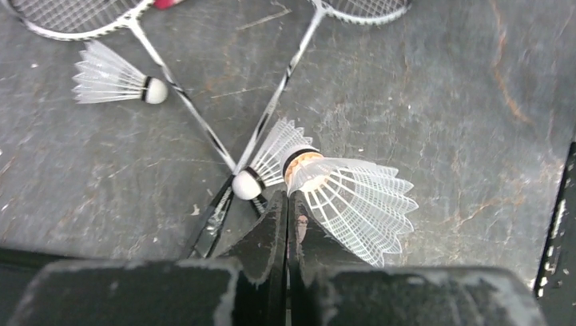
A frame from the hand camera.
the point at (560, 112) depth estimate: 40.9 centimetres
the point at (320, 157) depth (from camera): 18.4 centimetres
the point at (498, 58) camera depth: 41.8 centimetres
